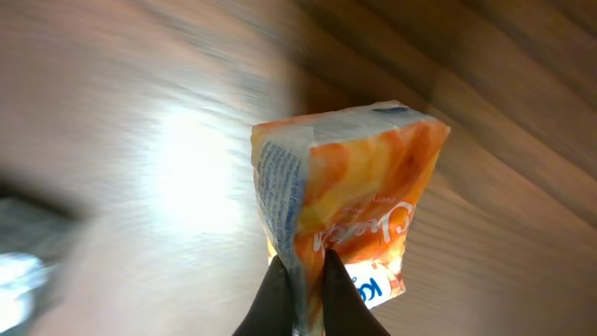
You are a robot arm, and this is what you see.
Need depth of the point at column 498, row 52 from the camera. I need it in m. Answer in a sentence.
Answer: The estimated depth of the point at column 498, row 52 from the camera is 0.101 m.
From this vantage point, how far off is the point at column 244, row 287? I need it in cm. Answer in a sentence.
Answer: From the lens, the point at column 244, row 287 is about 15.0 cm away.
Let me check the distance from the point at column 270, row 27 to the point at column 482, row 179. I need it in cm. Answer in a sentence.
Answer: Between the point at column 270, row 27 and the point at column 482, row 179, the distance is 10.3 cm.
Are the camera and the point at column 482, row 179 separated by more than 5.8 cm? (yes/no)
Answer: yes
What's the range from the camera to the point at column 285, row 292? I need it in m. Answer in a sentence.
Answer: Measured from the camera, the point at column 285, row 292 is 0.069 m away.
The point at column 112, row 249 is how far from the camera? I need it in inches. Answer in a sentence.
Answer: Looking through the camera, the point at column 112, row 249 is about 5.3 in away.
